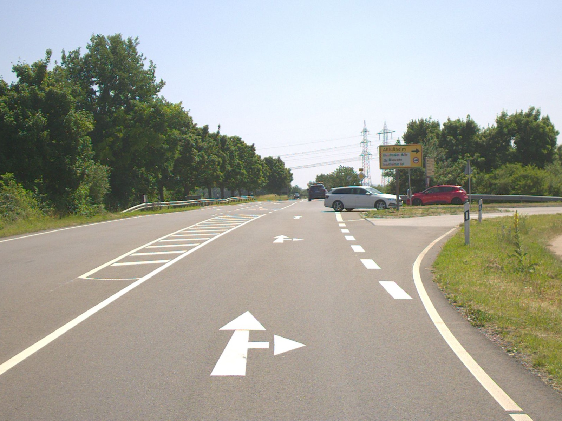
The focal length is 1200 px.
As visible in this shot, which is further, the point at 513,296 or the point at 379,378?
the point at 513,296

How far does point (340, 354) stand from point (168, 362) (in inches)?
61.8

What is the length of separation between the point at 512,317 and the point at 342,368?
4.44m

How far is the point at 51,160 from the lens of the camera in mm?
63087

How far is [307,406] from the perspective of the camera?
329 inches

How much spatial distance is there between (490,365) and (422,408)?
220 centimetres

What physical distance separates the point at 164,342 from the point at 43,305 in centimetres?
373

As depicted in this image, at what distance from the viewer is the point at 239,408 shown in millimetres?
8301

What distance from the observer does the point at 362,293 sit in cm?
1706

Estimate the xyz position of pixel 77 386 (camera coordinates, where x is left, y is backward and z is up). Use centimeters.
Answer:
(153, -910, -132)

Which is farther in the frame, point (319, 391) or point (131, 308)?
point (131, 308)

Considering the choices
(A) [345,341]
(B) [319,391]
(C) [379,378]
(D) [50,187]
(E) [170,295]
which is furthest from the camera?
(D) [50,187]

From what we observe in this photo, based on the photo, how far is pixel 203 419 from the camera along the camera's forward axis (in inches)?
307

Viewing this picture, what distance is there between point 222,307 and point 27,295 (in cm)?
296

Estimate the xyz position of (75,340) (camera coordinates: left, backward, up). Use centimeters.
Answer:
(199, -1168, -125)

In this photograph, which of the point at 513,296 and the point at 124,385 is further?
the point at 513,296

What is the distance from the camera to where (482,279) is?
19.9m

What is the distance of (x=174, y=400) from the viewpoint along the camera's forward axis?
858 cm

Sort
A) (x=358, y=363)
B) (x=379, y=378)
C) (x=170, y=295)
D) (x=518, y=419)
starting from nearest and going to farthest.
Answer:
1. (x=518, y=419)
2. (x=379, y=378)
3. (x=358, y=363)
4. (x=170, y=295)

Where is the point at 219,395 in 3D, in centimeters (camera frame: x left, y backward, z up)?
(45, -883, -135)

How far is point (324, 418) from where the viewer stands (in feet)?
26.0

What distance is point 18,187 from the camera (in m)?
57.7

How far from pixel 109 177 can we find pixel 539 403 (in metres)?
68.3
